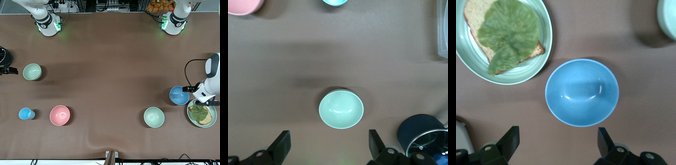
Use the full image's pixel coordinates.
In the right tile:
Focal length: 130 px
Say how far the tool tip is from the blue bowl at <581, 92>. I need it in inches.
5.6 inches
